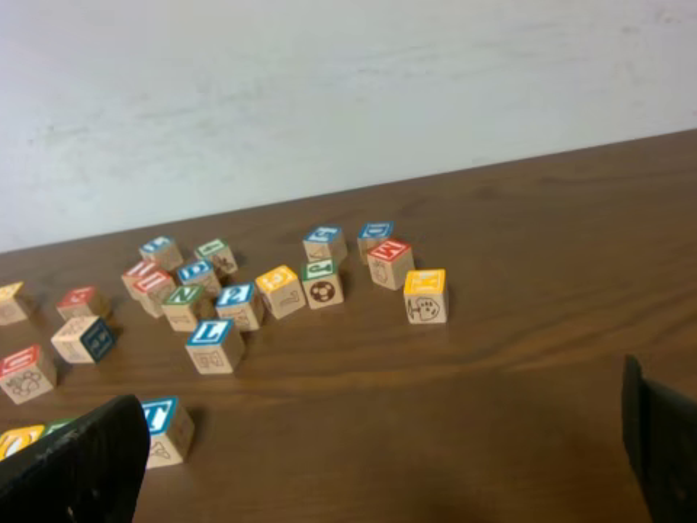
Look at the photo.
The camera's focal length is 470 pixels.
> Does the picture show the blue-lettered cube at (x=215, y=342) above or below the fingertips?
above
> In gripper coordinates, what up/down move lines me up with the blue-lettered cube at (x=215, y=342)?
down: 5.1 inches
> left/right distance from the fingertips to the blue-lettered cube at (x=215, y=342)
left: 4.7 inches
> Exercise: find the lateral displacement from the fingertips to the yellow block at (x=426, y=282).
right: 1.5 inches
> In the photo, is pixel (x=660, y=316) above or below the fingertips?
above
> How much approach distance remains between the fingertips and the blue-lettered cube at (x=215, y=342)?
8.7 inches
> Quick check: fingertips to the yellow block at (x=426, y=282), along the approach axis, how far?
9.9 inches
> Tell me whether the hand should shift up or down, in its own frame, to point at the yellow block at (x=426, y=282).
down
